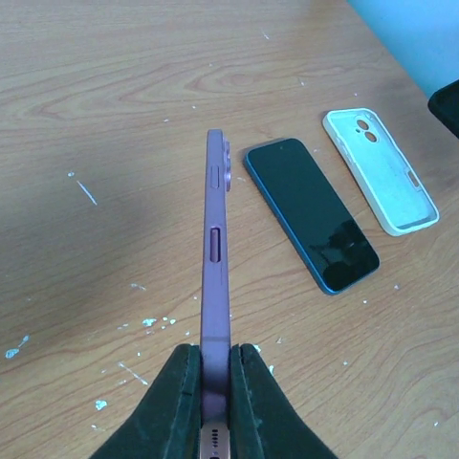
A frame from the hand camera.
Give me the longest visible dimension of the dark blue phone. Use inches. Round it.

About 6 inches.

The empty white case or the dark blue phone: which one is farther away from the camera?

The empty white case lies farther out.

How far away from the viewer does the wooden table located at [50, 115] sit? Use inches. Round it.

Its depth is about 12 inches.

